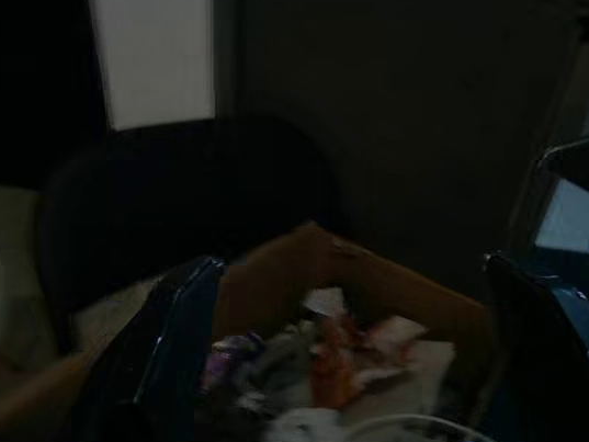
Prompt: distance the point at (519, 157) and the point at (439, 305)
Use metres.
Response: approx 0.293 m

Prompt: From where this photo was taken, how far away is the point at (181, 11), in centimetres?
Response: Estimated at 55.7 cm.

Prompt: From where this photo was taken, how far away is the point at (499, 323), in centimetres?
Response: 9.9 cm, roughly.

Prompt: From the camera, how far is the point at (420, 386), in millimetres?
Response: Looks like 458 mm.

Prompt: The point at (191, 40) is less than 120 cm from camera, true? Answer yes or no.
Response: yes

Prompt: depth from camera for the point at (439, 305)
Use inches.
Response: 21.5 in from the camera.

